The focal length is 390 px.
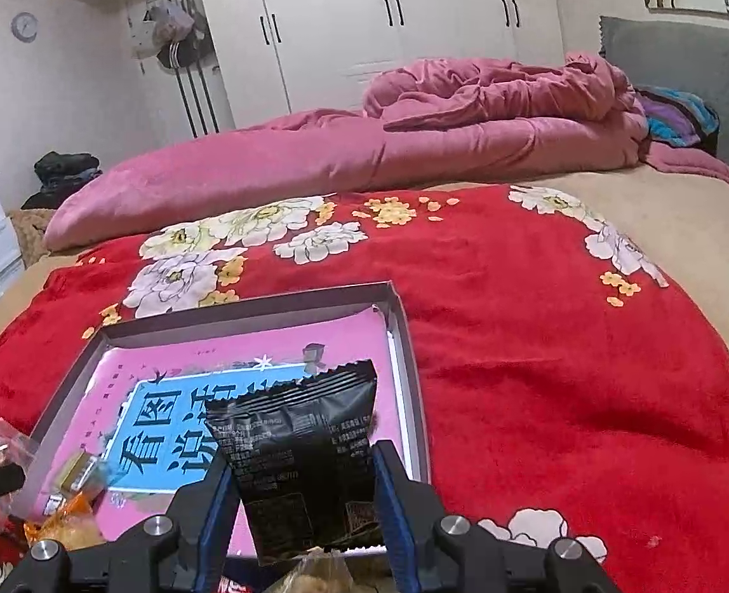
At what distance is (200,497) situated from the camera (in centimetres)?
7.6

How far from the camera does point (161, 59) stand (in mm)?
2563

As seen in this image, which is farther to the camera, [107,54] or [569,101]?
[107,54]

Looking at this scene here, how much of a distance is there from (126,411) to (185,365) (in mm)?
68

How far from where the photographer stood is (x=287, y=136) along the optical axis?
72.1 centimetres

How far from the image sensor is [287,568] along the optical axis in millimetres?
144

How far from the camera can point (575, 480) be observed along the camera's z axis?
7.43 inches

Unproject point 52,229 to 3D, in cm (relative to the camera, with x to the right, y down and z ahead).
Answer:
(-73.5, -19.3, 71.1)

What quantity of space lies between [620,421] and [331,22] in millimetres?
2665

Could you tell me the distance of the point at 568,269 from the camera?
1.164 ft

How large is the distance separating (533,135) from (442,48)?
200.6 cm

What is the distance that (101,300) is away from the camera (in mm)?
438

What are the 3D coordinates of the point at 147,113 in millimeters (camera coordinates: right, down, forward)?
(-1820, -1706, 2800)

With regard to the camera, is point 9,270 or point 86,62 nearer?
point 9,270

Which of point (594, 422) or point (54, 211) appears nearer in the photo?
point (594, 422)

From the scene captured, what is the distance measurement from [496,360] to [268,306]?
19.9 centimetres

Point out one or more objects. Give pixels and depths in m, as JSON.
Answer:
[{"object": "black snack packet", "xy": [303, 451], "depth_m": 0.100}, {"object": "red floral blanket", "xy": [566, 363], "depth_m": 0.253}, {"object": "pink duvet", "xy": [376, 154], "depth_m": 0.653}]

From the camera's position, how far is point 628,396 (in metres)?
0.22
